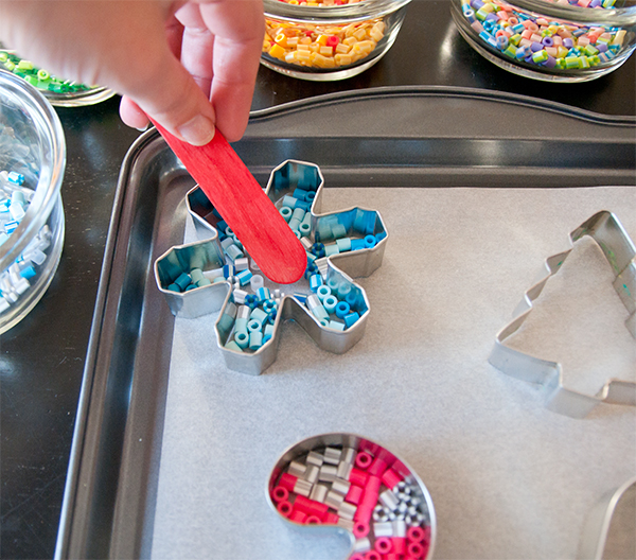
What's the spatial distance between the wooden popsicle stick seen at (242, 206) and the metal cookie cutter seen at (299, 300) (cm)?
3.7
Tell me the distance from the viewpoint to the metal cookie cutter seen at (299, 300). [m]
0.284
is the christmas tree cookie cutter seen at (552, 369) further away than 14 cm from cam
yes
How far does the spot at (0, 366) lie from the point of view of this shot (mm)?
270
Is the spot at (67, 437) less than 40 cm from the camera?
yes
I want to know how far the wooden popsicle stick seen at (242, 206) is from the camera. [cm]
27.8
